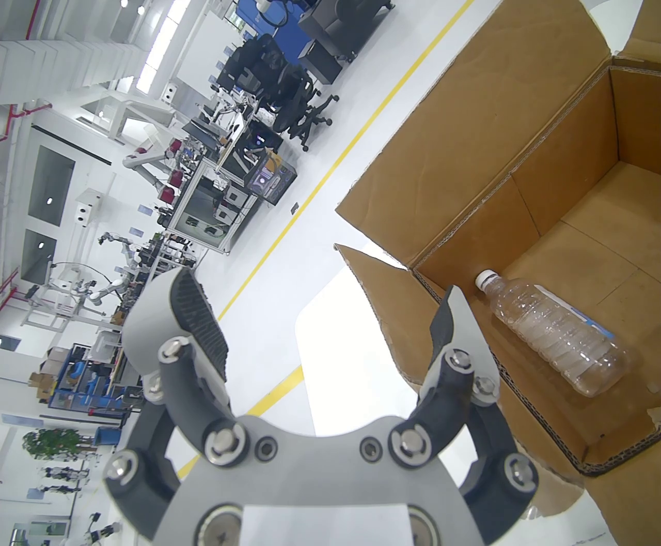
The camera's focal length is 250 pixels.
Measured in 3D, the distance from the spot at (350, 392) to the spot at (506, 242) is 38.7 centimeters.
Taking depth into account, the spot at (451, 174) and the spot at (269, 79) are 326.9 centimeters apart.
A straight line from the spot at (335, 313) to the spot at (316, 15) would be 349.1 centimeters long.
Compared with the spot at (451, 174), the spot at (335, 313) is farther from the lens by 35.4 centimeters.
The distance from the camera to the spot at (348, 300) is 60.5 centimeters.
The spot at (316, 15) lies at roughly 251.2 centimeters from the camera.
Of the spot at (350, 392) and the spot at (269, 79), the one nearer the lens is the spot at (350, 392).
